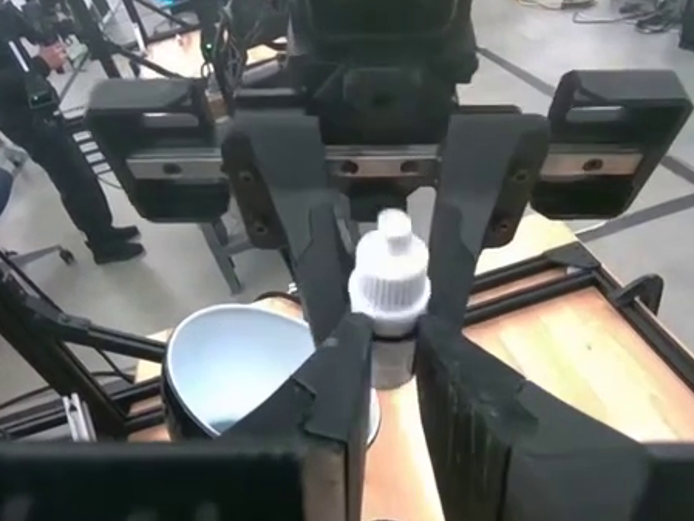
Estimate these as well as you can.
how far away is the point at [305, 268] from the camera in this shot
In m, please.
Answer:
0.13 m
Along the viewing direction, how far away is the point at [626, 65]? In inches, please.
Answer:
126 in
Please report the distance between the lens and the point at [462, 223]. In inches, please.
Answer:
5 in
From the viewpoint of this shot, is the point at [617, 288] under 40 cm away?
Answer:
no
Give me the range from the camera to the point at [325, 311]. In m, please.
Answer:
0.13 m
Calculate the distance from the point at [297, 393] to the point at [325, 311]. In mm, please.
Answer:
62 mm
